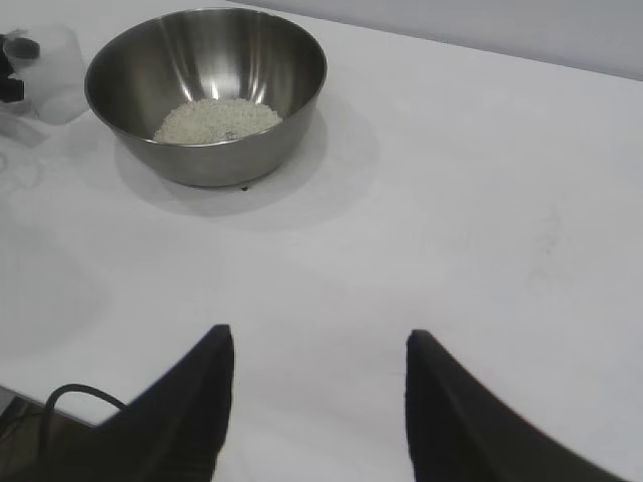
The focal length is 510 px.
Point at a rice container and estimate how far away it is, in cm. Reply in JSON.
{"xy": [205, 90], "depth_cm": 51.6}
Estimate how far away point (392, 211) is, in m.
0.45
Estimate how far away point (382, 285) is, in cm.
40.4
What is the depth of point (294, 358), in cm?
36.5
